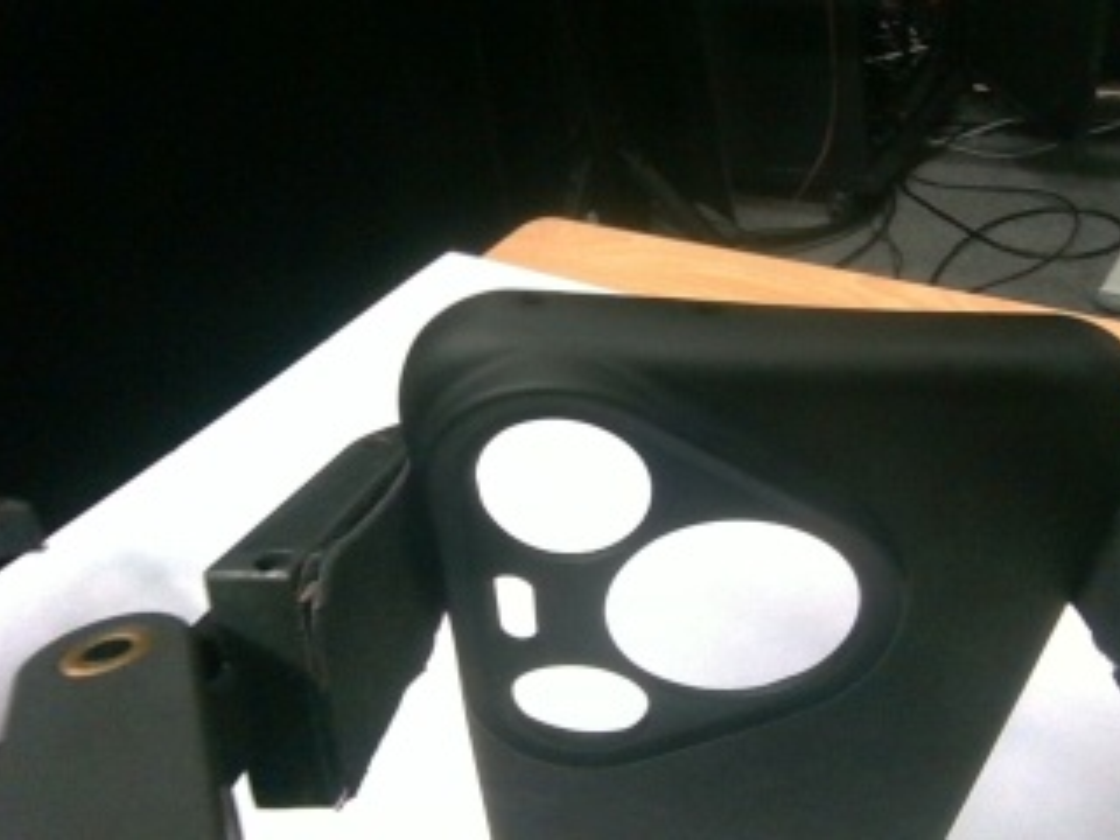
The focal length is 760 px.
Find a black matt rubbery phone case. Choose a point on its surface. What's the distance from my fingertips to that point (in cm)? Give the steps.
Where the fingertips would meet: at (736, 476), depth ~ 11.2 cm
Black matt rubbery phone case: at (918, 435), depth ~ 7.5 cm
Ahead = object depth - fingertip depth = 7.5 - 11.2 = -3.7 cm
Right of the fingertips ~ 1.5 cm
Down from the fingertips ~ -0.7 cm
Total distance = sqrt(ahead**2 + right**2 + down**2) = sqrt((-3.7)**2 + 1.5**2 + (-0.7)**2) = 4.1 cm
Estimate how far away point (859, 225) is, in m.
1.67
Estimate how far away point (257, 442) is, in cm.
47.2
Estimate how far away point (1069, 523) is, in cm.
8.1
